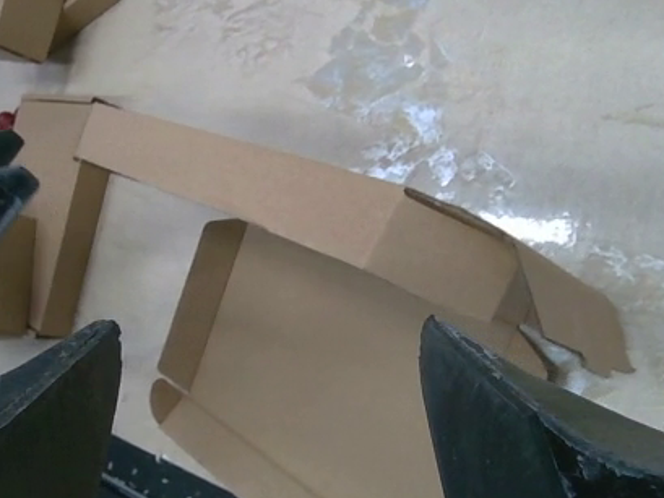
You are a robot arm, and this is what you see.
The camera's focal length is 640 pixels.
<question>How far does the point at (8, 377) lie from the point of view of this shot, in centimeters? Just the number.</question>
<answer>10</answer>
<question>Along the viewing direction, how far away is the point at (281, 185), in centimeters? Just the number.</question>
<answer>23</answer>
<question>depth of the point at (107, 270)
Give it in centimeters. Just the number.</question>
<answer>51</answer>
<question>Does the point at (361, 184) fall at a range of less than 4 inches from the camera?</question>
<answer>no</answer>
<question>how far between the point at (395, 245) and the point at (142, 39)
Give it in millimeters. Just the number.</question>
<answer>415</answer>
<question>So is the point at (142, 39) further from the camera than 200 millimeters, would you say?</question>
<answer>yes</answer>
